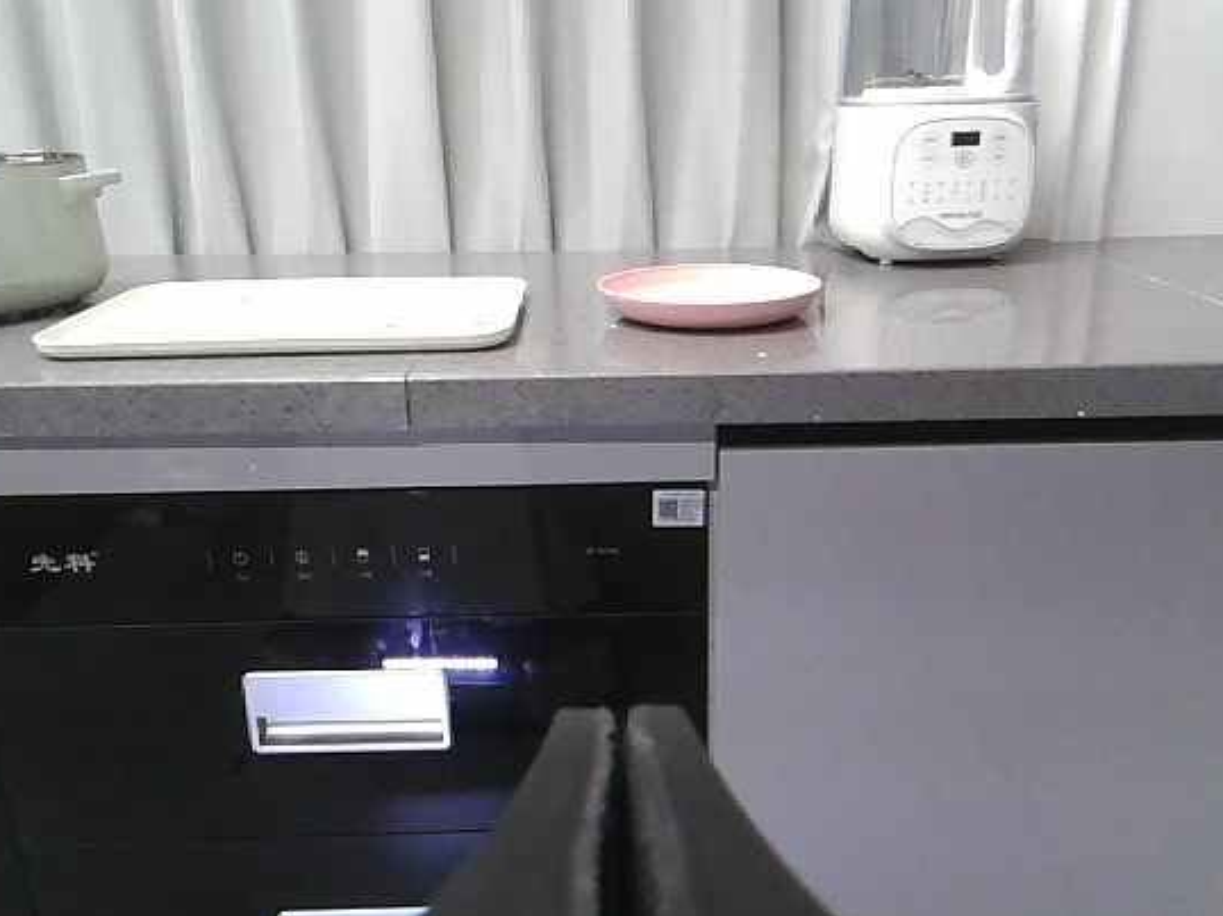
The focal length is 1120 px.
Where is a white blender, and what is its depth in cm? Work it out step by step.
Pixel: (937, 107)
Endpoints: (835, 131), (1033, 131)
Size in the image = 1033 − 835 = 198 px
Physical size ≈ 20.8 cm
Depth = focal length × physical size / size in the image = 1120 × 20.8 / 198 = 117.7 cm
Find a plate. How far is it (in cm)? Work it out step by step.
Pixel: (473, 323)
Endpoints: (59, 321), (516, 310)
Size in the image = √((516 − 59)² + (321 − 310)²) = 457 px
Physical size ≈ 38.2 cm
Depth = focal length × physical size / size in the image = 1120 × 38.2 / 457 = 93.6 cm
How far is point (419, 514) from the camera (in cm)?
86.1
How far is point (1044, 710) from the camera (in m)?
0.917
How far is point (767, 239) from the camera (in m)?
1.405
